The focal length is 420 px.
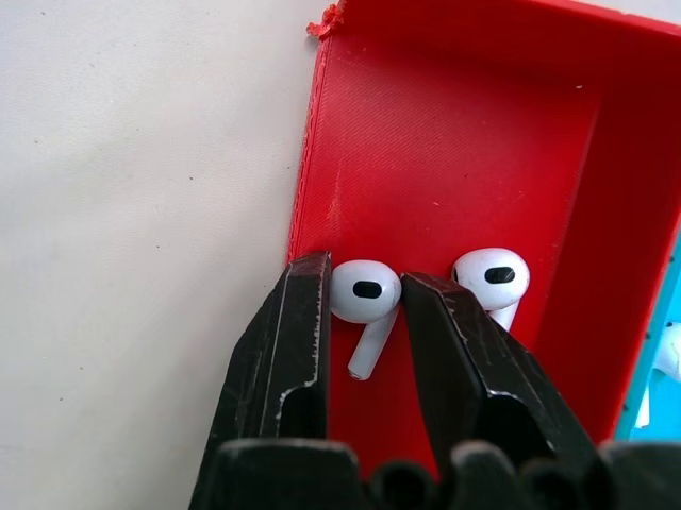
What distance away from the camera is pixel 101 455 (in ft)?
0.35

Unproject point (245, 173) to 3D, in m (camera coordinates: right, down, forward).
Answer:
(-0.021, -0.019, 0.099)

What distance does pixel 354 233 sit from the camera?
0.10 metres

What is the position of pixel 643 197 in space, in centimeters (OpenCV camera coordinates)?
(6.3, -1.2, 8.4)

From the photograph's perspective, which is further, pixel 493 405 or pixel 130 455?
pixel 130 455

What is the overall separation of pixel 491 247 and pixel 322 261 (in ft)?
0.14

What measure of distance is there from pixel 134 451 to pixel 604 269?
0.12m

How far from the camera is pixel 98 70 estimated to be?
3.66 inches

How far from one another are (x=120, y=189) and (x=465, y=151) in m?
0.08

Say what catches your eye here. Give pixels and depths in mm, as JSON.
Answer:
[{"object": "red tray floor", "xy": [447, 138], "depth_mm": 98}]

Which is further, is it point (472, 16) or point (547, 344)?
point (547, 344)

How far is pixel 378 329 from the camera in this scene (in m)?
0.10

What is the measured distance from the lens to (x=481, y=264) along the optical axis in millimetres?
94

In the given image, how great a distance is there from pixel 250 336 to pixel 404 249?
0.05 meters

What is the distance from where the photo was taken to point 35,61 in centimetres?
9.1

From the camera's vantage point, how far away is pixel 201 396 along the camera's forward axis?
0.11m

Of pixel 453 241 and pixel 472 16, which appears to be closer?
pixel 472 16

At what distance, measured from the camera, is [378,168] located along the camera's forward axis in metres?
0.10
